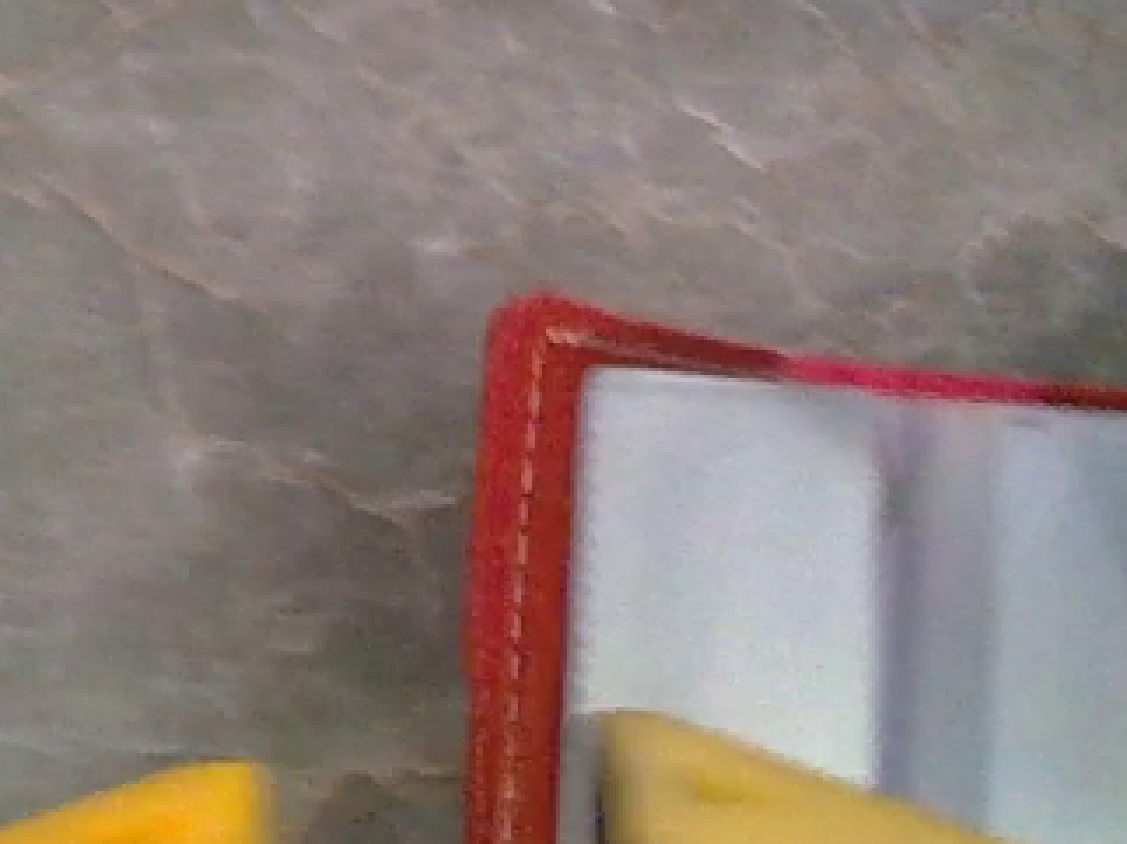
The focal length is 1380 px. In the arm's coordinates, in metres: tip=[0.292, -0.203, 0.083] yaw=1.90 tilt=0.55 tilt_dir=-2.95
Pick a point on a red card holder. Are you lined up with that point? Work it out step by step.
Red card holder: pixel (547, 341)
Where the gripper would land: (378, 626)
Error right in the picture ≈ 0.021 m
Error up in the picture ≈ 0.034 m
Picture right, in the arm's axes = (cos(yaw), sin(yaw)) = (cos(1.90), sin(1.90)) = (-0.323, 0.946)
Picture up, in the arm's axes = (-sin(yaw), cos(yaw)) = (-0.946, -0.323)
Move = error right × picture right + error up × picture up = 0.021 × (-0.323, 0.946) + 0.034 × (-0.946, -0.323) = (-0.039, 0.009) m
Goal = tip + move = (0.292, -0.203) + (-0.039, 0.009) = (0.253, -0.194) m
Distance to move = √((-0.039)² + 0.009²) = 0.040 m
Lined up (within 0.02 m)? 0.040 ≥ 0.02, so no
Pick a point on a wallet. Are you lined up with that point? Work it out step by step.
Wallet: pixel (1016, 604)
Where the gripper would land: (378, 626)
Error right in the picture ≈ 0.072 m
Error up in the picture ≈ 0.003 m
Picture right, in the arm's axes = (cos(yaw), sin(yaw)) = (cos(1.90), sin(1.90)) = (-0.323, 0.946)
Picture up, in the arm's axes = (-sin(yaw), cos(yaw)) = (-0.946, -0.323)
Move = error right × picture right + error up × picture up = 0.072 × (-0.323, 0.946) + 0.003 × (-0.946, -0.323) = (-0.026, 0.067) m
Goal = tip + move = (0.292, -0.203) + (-0.026, 0.067) = (0.266, -0.136) m
Distance to move = √((-0.026)² + 0.067²) = 0.072 m
Lined up (within 0.02 m)? 0.072 ≥ 0.02, so no
